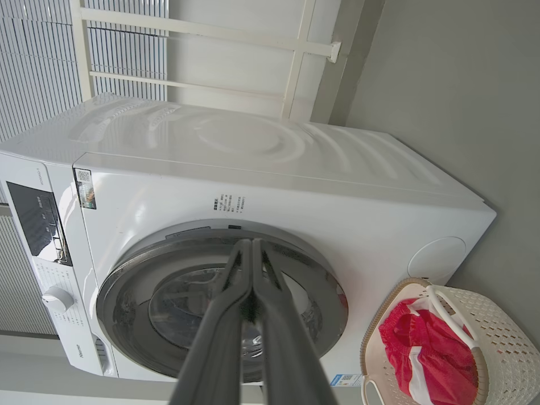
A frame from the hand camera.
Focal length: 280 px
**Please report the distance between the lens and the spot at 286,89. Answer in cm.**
134 cm from the camera.

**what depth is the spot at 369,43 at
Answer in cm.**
Roughly 114 cm from the viewpoint.

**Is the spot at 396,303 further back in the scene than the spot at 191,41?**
No.

